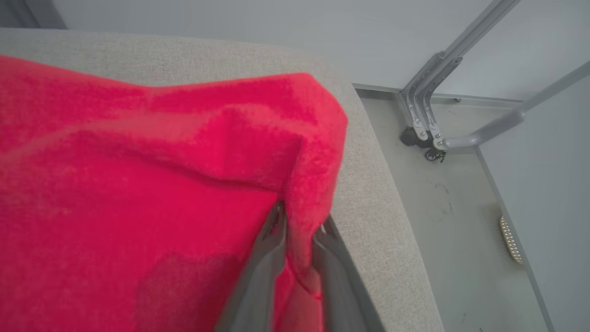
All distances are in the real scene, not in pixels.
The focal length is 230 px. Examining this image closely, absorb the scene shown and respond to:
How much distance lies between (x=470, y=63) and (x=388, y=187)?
2.504 feet

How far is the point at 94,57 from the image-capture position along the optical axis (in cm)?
20.4

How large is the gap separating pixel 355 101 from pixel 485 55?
28.20 inches

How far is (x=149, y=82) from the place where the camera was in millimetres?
205

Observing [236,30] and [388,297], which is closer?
[388,297]

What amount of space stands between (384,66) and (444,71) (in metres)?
0.195

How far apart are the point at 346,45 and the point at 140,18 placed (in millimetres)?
479

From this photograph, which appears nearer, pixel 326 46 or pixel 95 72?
pixel 95 72

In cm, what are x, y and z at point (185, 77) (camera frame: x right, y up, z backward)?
(-10.7, 10.5, -22.1)

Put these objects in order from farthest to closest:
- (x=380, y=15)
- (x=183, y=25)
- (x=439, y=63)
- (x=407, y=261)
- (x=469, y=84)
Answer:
(x=469, y=84), (x=439, y=63), (x=380, y=15), (x=183, y=25), (x=407, y=261)

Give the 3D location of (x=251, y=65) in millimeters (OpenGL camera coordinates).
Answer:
(-49, 137, -260)

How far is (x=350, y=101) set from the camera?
0.291 metres

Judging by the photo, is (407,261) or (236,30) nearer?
(407,261)

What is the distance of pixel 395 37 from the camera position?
0.600 m

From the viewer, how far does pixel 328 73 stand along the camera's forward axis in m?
0.306

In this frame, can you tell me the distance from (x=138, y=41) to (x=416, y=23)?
645mm

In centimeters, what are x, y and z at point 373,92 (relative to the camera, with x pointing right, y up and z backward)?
(25.4, 29.2, -72.2)

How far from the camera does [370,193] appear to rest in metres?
0.235

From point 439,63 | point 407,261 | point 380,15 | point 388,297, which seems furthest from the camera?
point 439,63

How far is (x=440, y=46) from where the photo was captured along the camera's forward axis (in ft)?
2.144

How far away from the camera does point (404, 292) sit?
7.92 inches

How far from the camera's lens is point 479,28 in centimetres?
60.1

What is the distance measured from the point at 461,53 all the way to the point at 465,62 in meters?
0.068
